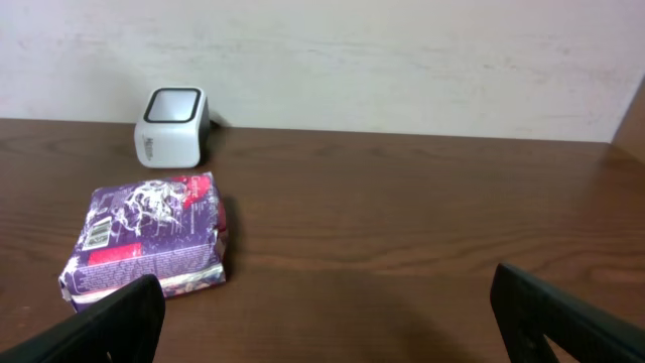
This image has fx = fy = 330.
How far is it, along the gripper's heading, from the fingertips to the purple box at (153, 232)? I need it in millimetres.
about 156 mm
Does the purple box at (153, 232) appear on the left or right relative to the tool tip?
left
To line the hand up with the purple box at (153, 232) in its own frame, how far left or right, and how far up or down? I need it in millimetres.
left by 139 mm and down by 81 mm
